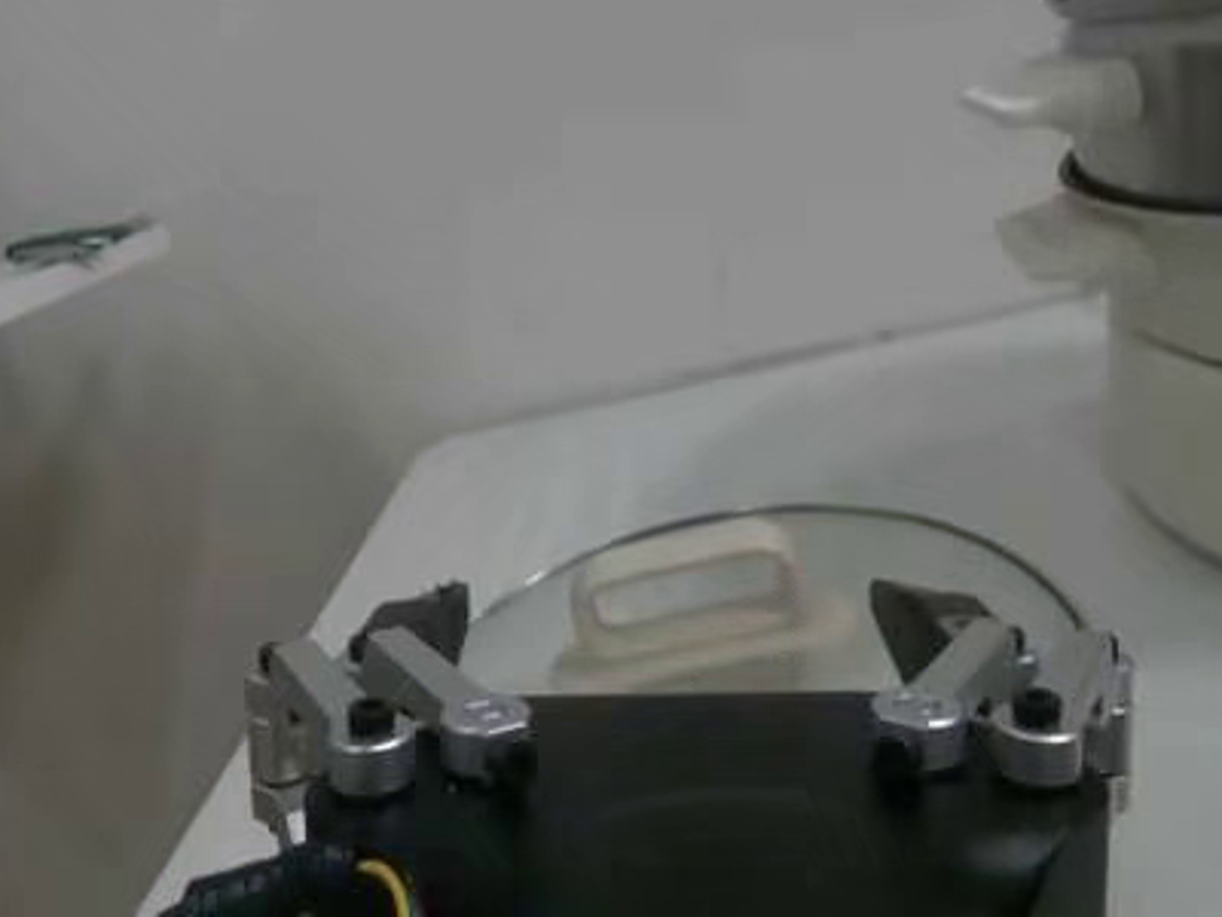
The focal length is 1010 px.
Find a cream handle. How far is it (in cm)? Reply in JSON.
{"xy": [1076, 96], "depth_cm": 35.1}
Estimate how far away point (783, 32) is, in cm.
66.1
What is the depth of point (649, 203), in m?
0.702
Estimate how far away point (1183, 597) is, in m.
0.376
